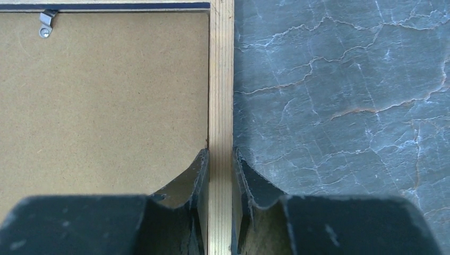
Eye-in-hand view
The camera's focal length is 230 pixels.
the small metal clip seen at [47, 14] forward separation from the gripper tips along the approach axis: 3 inches.
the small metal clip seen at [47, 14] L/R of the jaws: Left.
